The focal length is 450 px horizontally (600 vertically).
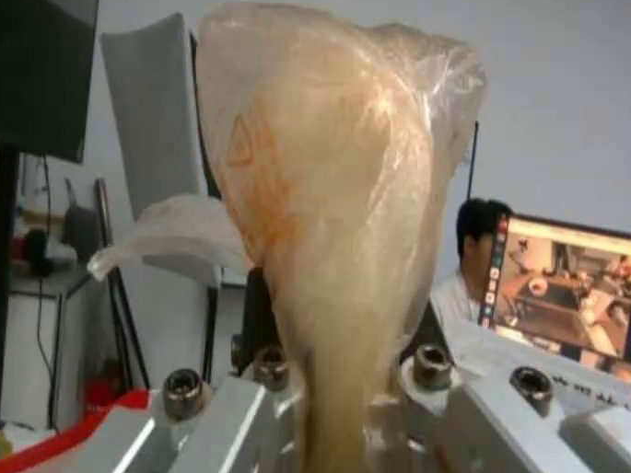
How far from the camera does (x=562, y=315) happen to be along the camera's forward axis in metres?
1.169

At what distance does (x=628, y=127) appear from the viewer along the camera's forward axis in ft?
10.453

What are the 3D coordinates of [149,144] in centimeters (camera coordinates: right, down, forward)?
(-59.7, -24.7, 158.8)

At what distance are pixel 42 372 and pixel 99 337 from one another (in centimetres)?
101.0

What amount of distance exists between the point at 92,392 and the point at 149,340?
43.4cm

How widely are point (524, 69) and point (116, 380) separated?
299.2 centimetres

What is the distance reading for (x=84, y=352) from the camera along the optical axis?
6.974 ft

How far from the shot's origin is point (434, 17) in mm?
2932

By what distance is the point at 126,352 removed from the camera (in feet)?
8.524

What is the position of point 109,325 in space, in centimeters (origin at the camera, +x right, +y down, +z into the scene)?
(-123.9, 40.1, 260.1)

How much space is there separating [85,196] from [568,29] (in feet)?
10.413

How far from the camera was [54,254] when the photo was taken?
1.895m

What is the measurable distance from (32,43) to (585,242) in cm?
139.0

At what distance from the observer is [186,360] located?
2713mm

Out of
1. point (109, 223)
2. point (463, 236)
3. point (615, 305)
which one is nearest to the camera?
point (615, 305)

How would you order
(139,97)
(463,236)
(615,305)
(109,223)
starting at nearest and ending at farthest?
(615,305) < (139,97) < (463,236) < (109,223)

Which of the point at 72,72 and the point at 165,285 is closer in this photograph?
the point at 72,72

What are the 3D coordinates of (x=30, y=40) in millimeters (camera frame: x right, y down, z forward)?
(-636, -330, 970)

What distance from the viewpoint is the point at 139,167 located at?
1672 millimetres

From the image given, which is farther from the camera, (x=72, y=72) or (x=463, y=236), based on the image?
(x=463, y=236)

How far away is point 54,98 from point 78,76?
0.202 metres

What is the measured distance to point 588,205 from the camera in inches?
125.15
